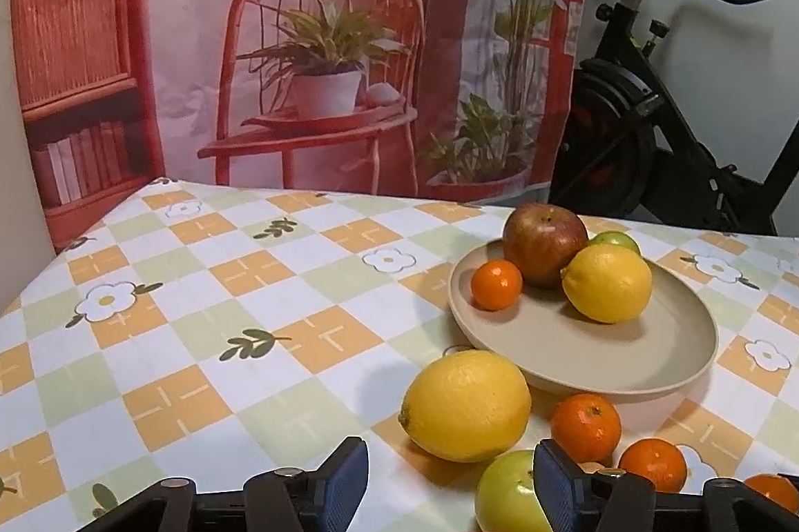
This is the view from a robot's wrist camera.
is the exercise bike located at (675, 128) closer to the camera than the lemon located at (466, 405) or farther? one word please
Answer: farther
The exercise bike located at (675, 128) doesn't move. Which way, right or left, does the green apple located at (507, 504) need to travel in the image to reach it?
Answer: right
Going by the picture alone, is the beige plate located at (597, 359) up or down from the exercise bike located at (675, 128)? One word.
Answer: down
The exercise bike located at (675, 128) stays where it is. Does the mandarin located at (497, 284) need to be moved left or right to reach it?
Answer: right
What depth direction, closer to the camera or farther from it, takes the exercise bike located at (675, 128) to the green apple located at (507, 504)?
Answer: closer
